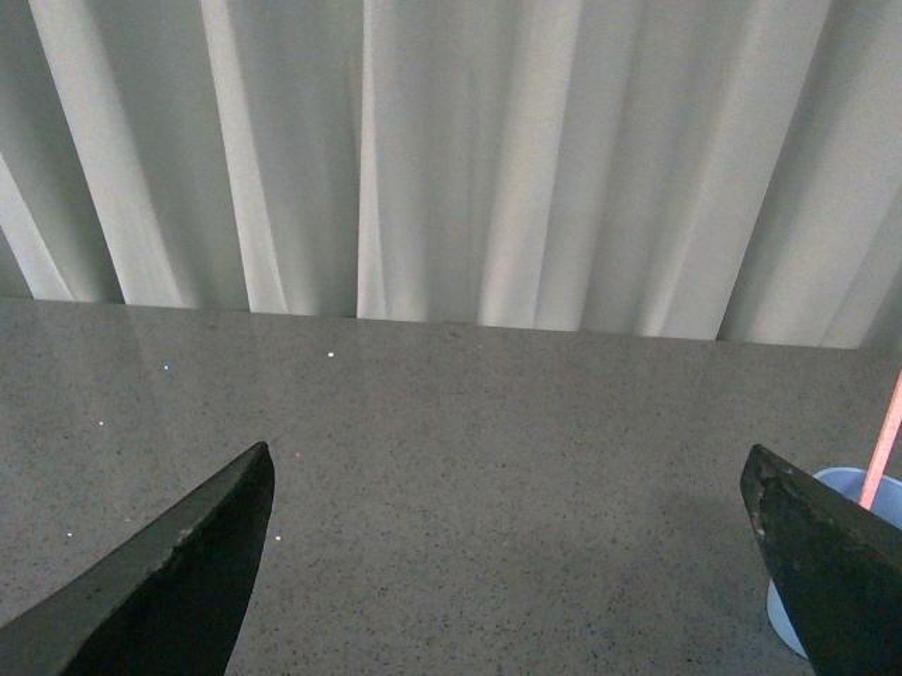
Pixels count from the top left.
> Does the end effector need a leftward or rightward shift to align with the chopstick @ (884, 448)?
Right
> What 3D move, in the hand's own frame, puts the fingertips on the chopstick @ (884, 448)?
0.223 m to the right, 0.127 m down, 0.153 m forward
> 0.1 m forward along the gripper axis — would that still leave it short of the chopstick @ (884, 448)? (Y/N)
Y
